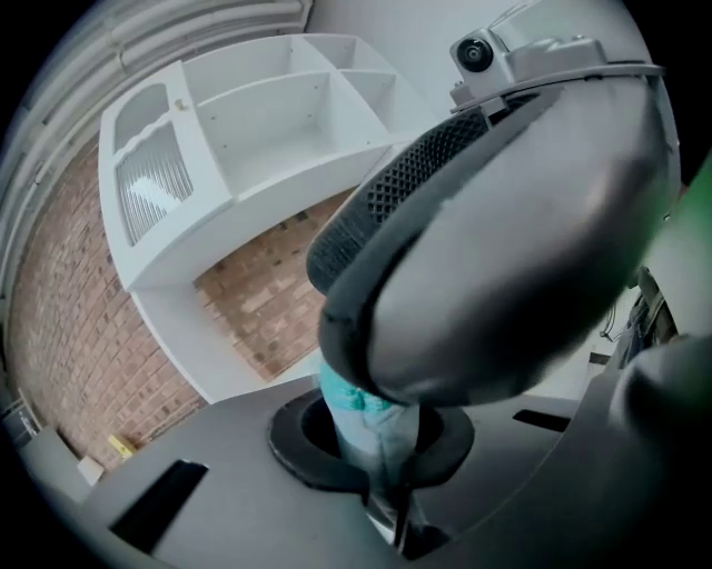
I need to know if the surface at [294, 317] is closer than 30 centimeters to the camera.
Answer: no
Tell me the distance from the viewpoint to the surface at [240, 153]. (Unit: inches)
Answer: 16.5 inches or so.
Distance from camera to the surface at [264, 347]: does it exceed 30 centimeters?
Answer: yes
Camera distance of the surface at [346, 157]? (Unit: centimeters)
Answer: Around 33.7 centimeters.
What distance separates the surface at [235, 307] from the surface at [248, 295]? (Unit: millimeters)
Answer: Close to 66 millimeters.
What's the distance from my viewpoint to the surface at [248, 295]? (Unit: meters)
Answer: Somewhere near 0.527 meters.
